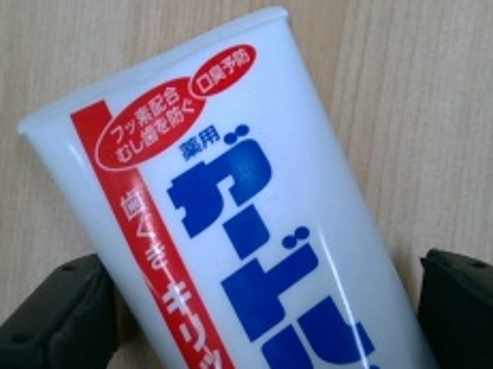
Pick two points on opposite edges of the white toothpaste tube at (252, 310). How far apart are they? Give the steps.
True size: about 4.4 cm
Opposite edges: (158, 353), (386, 252)
Apparent size = sqrt((386 - 158)^2 + (353 - 252)^2) = 249 px
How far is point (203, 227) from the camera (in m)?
0.077
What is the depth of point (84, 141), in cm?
8.3
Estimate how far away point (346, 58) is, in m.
0.107
